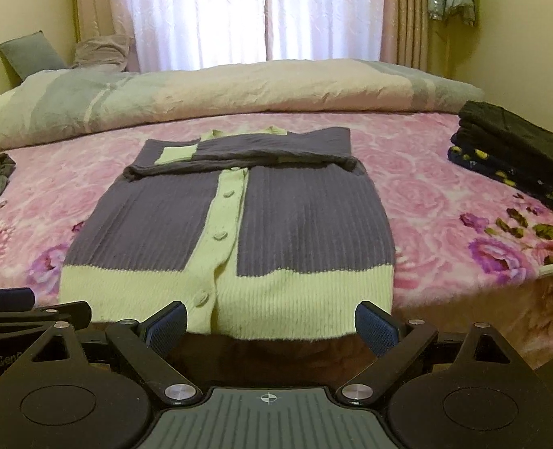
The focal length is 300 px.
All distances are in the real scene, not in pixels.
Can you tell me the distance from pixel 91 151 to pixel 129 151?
0.152 metres

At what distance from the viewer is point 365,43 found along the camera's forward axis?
1.756 meters

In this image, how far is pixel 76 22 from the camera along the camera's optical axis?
151.8cm

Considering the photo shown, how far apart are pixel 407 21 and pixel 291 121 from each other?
5.322 ft

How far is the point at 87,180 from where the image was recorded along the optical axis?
22.38 inches

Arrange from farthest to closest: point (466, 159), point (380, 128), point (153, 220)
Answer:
point (380, 128) → point (466, 159) → point (153, 220)

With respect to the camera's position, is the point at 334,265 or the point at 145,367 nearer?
the point at 145,367

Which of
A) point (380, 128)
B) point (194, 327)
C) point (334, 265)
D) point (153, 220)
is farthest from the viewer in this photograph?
point (380, 128)

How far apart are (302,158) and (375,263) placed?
0.898 ft

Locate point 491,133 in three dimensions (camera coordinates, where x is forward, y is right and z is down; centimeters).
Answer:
(49.7, 44.9, -19.3)

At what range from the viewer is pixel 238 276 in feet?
1.031

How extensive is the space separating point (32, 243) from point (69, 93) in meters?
0.870

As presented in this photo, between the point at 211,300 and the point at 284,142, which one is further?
the point at 284,142

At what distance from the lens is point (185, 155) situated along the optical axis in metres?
0.567

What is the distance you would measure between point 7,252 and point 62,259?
157 millimetres

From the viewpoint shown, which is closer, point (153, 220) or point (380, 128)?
point (153, 220)

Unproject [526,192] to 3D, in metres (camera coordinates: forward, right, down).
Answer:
(0.469, 0.520, -0.070)

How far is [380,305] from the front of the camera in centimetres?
27.6

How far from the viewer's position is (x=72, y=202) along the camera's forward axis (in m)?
0.489

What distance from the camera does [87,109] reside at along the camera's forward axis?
33.76 inches

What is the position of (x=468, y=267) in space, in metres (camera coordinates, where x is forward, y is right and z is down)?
(0.320, 0.238, 0.051)

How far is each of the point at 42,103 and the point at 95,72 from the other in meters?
0.348

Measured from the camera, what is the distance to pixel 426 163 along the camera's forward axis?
57.7 cm
